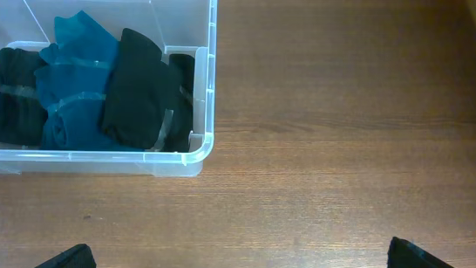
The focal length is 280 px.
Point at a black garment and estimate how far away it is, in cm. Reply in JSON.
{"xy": [13, 114], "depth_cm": 40.9}
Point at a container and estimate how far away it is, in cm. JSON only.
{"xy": [13, 23], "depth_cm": 46.2}
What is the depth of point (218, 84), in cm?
49.8
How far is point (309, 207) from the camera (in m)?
0.431
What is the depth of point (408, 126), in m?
0.487
